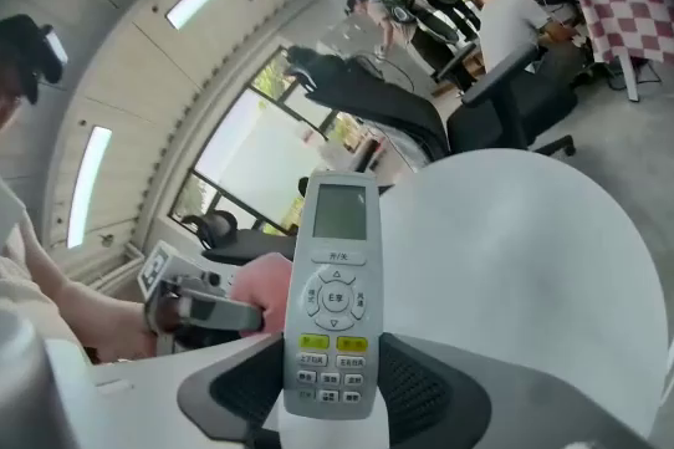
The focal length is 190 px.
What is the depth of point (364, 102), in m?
0.528
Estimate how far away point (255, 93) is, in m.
2.536
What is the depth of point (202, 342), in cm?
18.0
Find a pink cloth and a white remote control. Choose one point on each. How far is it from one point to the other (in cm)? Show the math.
Pink cloth: at (259, 284), depth ≈ 17.0 cm
White remote control: at (333, 312), depth ≈ 9.1 cm
Offset across the image ≈ 7.1 cm
Depth offset = 17.0 - 9.1 = 7.9 cm
Straight-line distance = √(offset across the image² + depth offset²) = √(7.1² + 7.9²) = 10.6 cm
